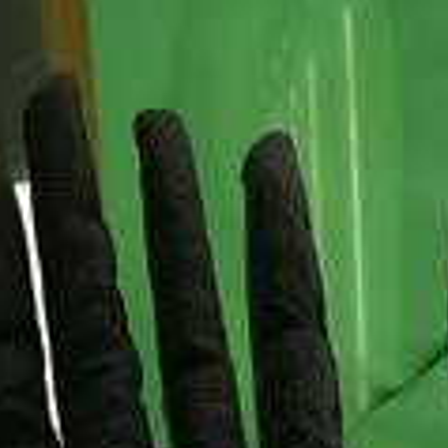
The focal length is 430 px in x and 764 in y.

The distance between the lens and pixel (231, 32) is 1.37 m.
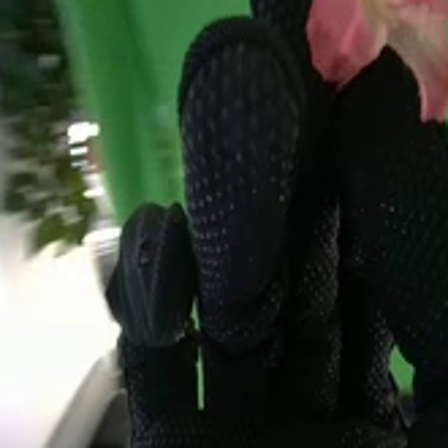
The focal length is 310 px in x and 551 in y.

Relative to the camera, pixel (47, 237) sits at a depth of 2.74 m.
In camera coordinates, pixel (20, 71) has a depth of 2.54 m.
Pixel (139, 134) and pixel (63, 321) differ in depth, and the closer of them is pixel (139, 134).
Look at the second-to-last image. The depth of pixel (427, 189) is 1.36 m.
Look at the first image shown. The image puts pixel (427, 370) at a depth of 1.37 m.
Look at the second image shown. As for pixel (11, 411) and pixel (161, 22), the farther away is pixel (11, 411).
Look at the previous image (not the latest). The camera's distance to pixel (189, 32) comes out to 1.39 m.
